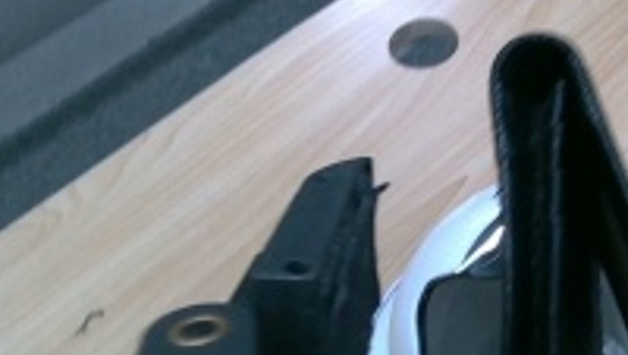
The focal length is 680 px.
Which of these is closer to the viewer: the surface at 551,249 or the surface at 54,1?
surface at 551,249
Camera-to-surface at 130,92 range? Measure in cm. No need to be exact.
142
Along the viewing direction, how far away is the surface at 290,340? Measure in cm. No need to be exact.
8
